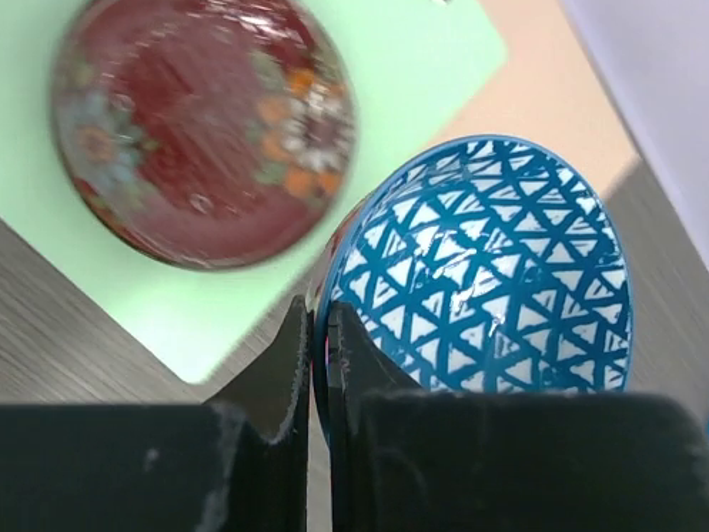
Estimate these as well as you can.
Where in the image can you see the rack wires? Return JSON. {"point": null}
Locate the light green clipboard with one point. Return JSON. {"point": [251, 59]}
